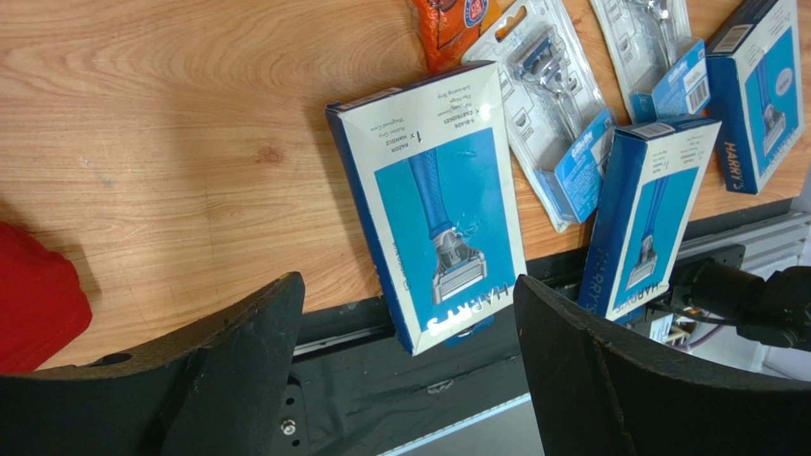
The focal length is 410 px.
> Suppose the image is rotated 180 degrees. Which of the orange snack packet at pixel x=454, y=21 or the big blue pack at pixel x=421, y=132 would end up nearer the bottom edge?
the orange snack packet
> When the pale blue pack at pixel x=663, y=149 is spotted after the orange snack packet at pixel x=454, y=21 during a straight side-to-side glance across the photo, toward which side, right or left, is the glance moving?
right
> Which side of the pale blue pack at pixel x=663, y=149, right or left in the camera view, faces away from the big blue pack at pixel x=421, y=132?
right
